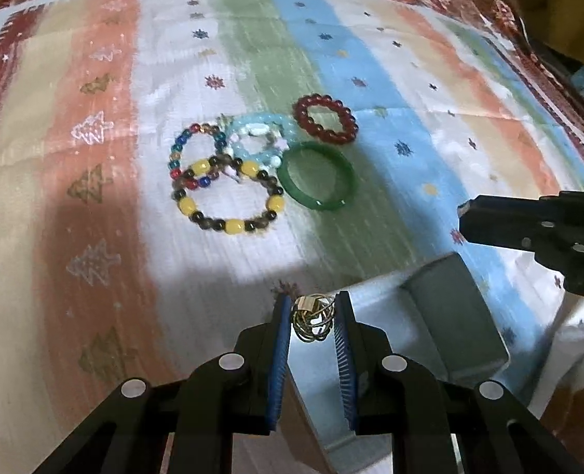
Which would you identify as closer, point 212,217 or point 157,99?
point 212,217

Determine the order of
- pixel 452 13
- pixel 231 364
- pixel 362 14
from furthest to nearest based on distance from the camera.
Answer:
pixel 452 13 → pixel 362 14 → pixel 231 364

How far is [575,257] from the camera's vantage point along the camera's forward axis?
0.291 ft

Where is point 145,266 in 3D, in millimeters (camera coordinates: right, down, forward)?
(-104, 22, 208)

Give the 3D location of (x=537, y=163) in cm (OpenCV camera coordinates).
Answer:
(44.0, -13.1, 44.0)

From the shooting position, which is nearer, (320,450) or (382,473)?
(320,450)

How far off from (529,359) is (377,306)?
7.71 inches

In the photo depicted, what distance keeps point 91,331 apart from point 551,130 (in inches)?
35.54

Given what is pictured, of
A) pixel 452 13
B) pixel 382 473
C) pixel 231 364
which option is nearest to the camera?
pixel 231 364

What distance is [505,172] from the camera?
38.8 cm

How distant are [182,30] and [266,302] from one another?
366 millimetres

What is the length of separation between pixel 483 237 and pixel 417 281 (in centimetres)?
9.3

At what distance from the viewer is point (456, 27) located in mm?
669

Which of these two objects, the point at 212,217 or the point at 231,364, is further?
the point at 212,217

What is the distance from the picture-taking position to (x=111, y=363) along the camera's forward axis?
0.557 ft

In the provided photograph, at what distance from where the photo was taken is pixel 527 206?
0.14 m

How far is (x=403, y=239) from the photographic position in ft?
0.92

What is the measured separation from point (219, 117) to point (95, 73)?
168 mm

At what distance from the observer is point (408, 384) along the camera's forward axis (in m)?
0.07

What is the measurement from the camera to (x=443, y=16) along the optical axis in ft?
2.25

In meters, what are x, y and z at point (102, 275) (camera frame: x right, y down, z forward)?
(-0.134, 0.028, 0.195)

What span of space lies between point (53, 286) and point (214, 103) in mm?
227

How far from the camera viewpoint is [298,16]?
434 mm
